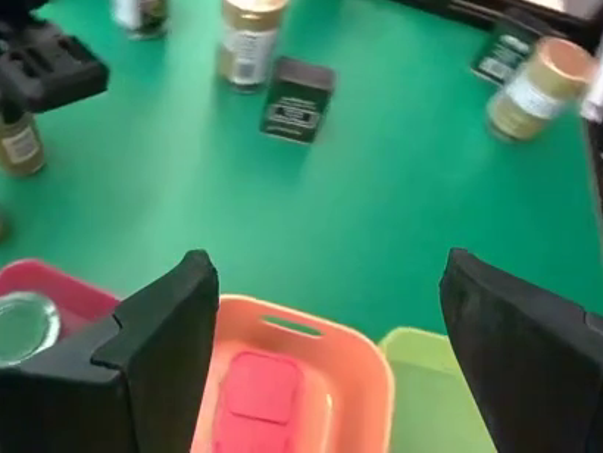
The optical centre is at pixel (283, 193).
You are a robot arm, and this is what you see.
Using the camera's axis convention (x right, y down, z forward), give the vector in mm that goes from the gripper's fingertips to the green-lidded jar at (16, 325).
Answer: (-154, 53, 146)
